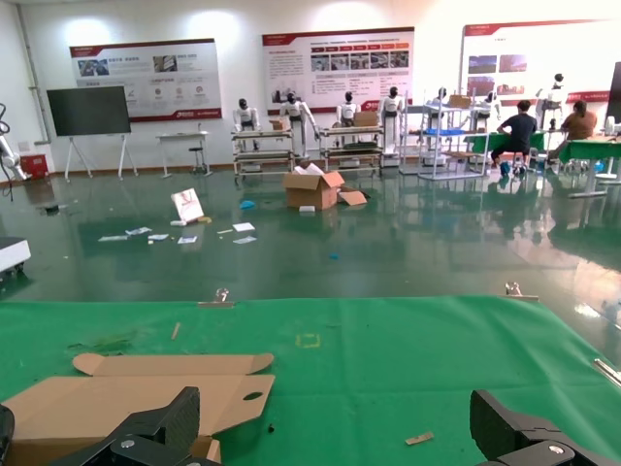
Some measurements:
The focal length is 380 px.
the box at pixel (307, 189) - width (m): 0.35
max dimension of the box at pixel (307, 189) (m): 0.59
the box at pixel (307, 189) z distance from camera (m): 4.31
